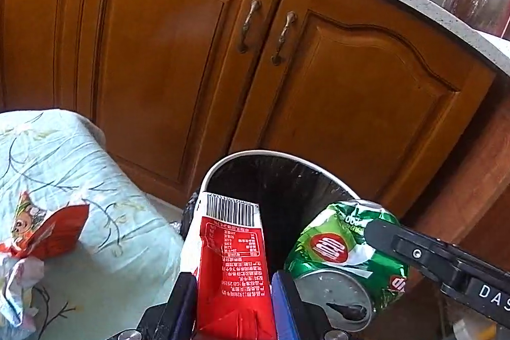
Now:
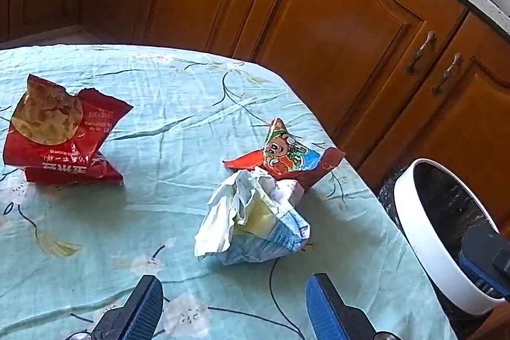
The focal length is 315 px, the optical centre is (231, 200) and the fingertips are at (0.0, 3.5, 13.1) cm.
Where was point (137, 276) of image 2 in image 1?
out of view
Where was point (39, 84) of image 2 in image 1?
out of view
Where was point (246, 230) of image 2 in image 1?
out of view
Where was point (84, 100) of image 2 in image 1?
out of view
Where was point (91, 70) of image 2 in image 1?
out of view
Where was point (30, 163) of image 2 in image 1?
out of view
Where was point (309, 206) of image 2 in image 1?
[76, 265]
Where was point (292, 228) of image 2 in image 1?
[9, 317]
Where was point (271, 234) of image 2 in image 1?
[5, 322]
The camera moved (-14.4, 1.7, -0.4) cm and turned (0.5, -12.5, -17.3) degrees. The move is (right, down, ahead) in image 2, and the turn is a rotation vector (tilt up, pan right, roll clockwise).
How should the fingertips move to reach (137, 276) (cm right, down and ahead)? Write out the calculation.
Same point in image 1: out of view, so can't triangulate
Depth by eye: about 16.4 cm
Right of the camera: about -5.2 cm
Down from the camera: about 4.2 cm
From the fingertips = (right, down, depth) - fingertips = (-5.2, 4.2, 16.4) - (0.0, 3.5, 13.1) = (-5.2, 0.7, 3.3) cm
If I closed now, would that point be between the fingertips? no
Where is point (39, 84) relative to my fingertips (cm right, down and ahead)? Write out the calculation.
Same point in image 1: out of view, so can't triangulate
Depth by eye: about 15.6 cm
Right of the camera: about -11.6 cm
Down from the camera: about -7.0 cm
From the fingertips = (right, down, depth) - fingertips = (-11.6, -7.0, 15.6) - (0.0, 3.5, 13.1) = (-11.6, -10.5, 2.5) cm
If I closed now, would that point be between the fingertips? no
